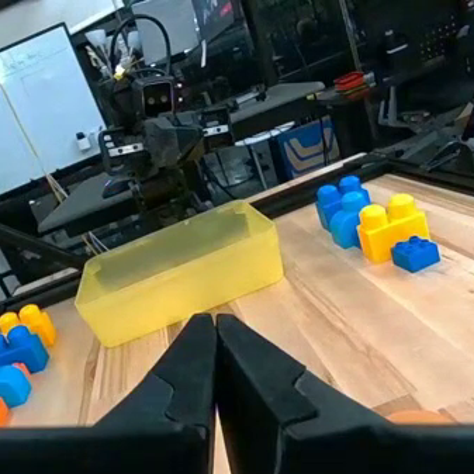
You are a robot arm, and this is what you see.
The left-right offset of the blue block seen at <414, 253> with respect to the end effector is 23 cm right.
Counting only the direction the gripper points, the blue block seen at <414, 253> is ahead of the jaw tips by 33 cm.
